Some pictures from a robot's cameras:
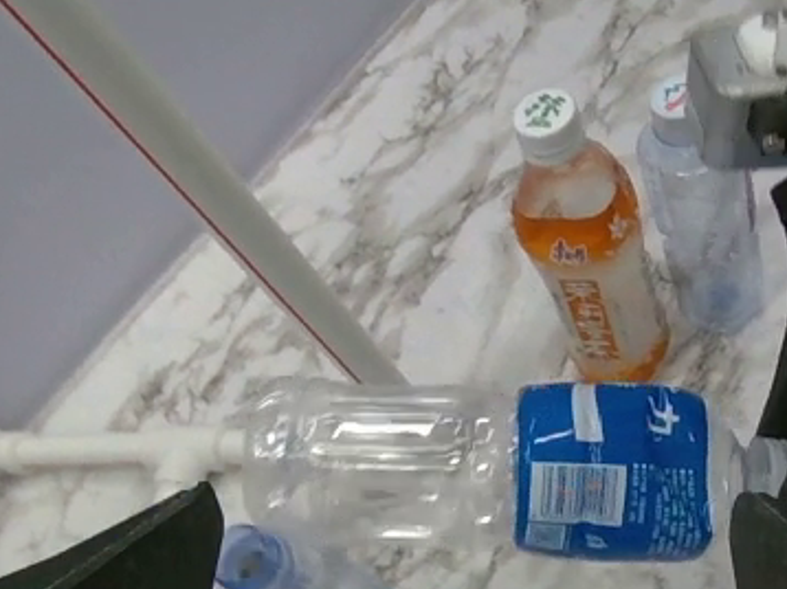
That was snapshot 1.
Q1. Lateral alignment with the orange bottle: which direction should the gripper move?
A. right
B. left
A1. A.

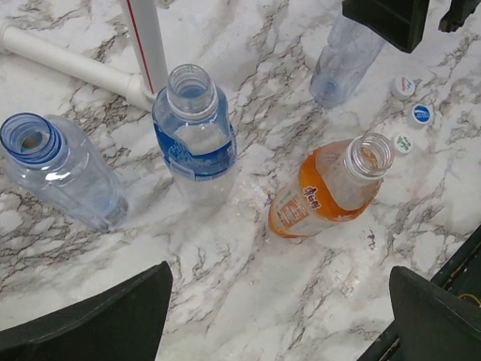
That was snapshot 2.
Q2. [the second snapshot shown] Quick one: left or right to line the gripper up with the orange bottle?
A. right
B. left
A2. A.

